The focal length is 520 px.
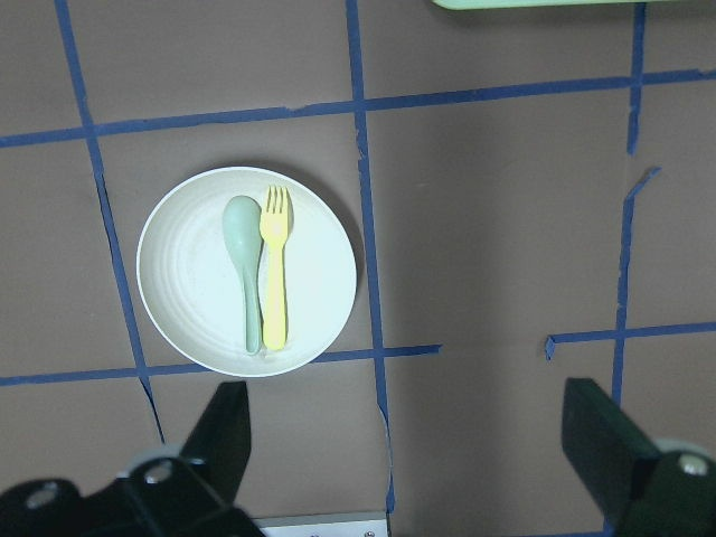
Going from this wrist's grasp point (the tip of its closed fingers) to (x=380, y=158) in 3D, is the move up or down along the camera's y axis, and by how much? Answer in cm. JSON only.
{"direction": "up", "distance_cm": 13.6}

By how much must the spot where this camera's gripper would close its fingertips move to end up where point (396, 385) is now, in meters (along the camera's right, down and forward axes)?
(0.019, 0.082, 0.375)

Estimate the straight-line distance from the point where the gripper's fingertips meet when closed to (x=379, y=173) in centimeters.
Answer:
33.7

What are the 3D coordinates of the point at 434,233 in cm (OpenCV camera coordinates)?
(6.3, -3.2, 48.8)

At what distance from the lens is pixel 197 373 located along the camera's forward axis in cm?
53.4

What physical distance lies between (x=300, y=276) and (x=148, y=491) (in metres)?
0.411

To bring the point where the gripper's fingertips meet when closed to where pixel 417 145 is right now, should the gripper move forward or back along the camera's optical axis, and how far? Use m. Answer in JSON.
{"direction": "forward", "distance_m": 0.306}

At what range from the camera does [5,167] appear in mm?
471

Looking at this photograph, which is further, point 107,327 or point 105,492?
point 107,327

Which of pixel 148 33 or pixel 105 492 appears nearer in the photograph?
pixel 105 492

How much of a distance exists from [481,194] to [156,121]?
0.975 ft

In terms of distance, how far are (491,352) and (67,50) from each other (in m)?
0.472

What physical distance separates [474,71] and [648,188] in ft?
0.629

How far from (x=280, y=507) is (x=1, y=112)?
47.6cm

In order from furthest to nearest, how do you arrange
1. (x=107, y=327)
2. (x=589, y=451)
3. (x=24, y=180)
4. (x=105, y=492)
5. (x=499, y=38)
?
(x=107, y=327) → (x=24, y=180) → (x=499, y=38) → (x=589, y=451) → (x=105, y=492)

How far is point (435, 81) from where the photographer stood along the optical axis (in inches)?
17.68

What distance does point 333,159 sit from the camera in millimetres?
470

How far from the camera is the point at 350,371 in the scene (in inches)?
20.92

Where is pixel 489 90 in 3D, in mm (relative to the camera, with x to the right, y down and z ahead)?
(105, -153, 451)

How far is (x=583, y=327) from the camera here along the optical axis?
0.514 metres

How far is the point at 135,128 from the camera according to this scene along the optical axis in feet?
1.516

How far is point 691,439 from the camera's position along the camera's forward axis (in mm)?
551

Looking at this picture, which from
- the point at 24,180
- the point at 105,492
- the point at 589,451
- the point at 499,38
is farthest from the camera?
the point at 24,180

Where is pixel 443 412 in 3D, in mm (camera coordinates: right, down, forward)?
(79, 150, 542)

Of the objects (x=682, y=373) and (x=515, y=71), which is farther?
(x=682, y=373)

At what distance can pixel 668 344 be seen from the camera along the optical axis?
1.703 feet

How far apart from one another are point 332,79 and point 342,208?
0.112 meters
